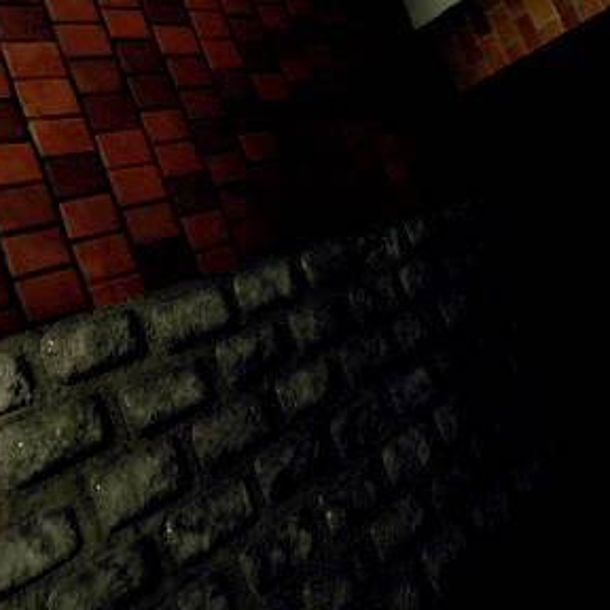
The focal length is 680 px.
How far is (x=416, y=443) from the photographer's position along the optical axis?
260 centimetres

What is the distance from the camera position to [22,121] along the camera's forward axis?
1.84m

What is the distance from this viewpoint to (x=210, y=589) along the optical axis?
1889mm

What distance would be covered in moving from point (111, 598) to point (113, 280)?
80 centimetres

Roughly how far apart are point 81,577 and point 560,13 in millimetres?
3124

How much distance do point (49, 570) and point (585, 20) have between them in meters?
3.15

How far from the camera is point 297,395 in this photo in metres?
2.27

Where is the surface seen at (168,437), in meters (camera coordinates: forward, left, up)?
(1.90, 0.38, -0.35)

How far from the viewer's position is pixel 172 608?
1.80 meters

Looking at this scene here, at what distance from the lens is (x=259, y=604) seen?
198cm

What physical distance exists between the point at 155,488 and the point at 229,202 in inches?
37.7

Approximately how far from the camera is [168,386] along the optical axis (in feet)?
6.37

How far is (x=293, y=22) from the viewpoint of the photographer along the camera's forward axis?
112 inches

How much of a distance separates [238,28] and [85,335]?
1452 millimetres

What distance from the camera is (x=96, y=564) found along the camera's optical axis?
1691 millimetres

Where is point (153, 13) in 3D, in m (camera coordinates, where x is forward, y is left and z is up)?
(2.28, 0.55, 1.06)

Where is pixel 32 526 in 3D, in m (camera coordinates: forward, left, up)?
(1.61, 0.64, -0.50)
